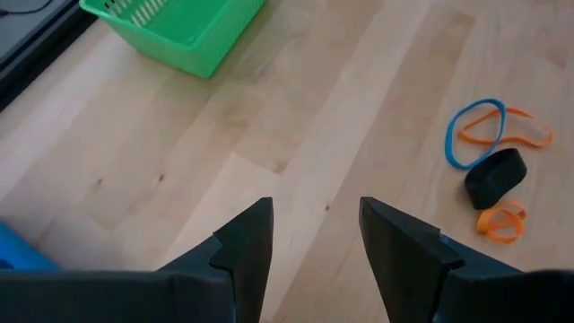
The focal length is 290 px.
For this photo, is pixel (245, 30) or pixel (552, 171) closer to the camera?

Pixel (552, 171)

What's the distance from my viewpoint to pixel (447, 246)? I need it in millimeters.

67 millimeters

how far apart pixel (134, 227) and pixel (446, 52)
I need it in millimeters.

326 millimeters

